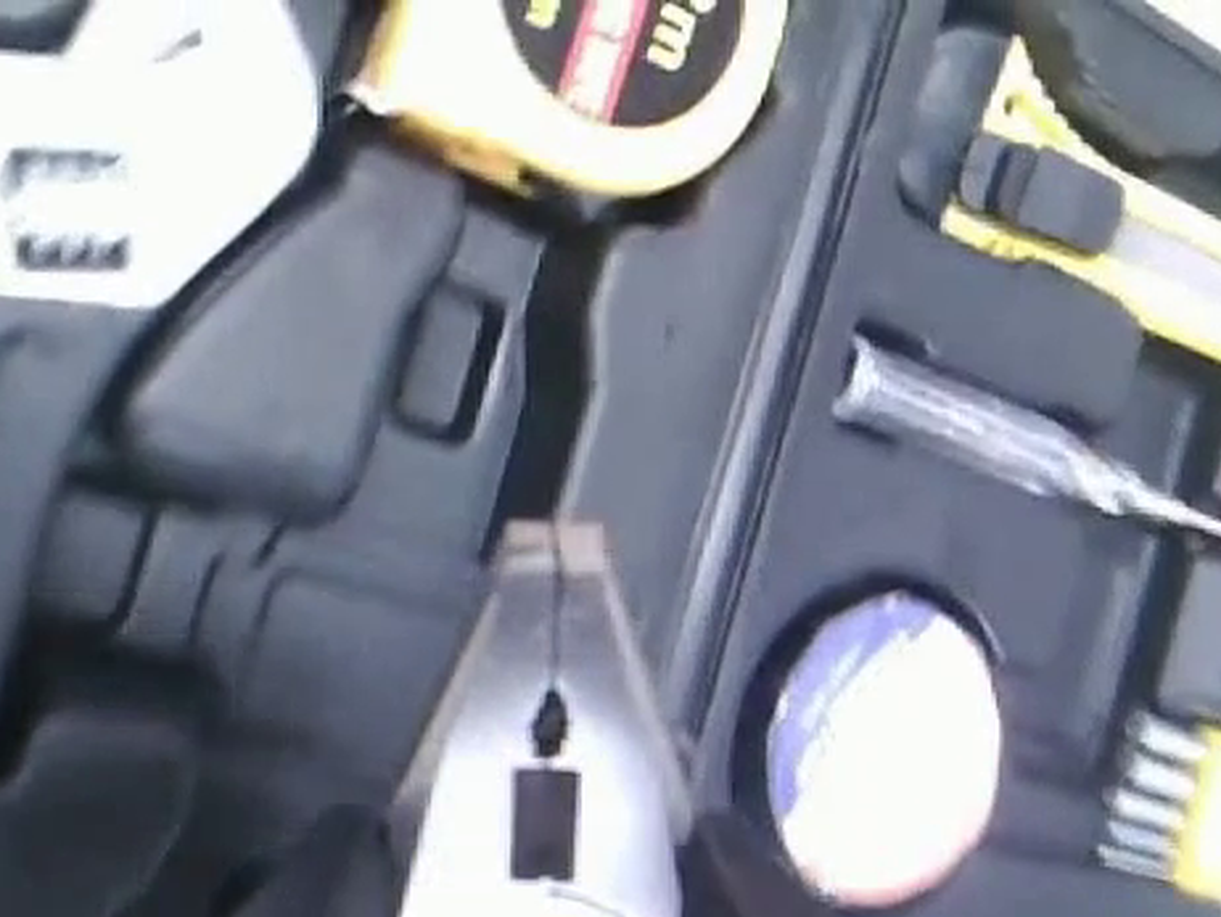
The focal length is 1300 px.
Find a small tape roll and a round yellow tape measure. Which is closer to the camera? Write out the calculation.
Small tape roll: at (886, 714), depth ≈ 22.3 cm
Round yellow tape measure: at (617, 99), depth ≈ 18.6 cm
Compare the depths: 18.6 < 22.3
Closer to the camera: round yellow tape measure
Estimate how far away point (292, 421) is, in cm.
17.8
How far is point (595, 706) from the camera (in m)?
0.112
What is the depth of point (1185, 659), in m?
0.269
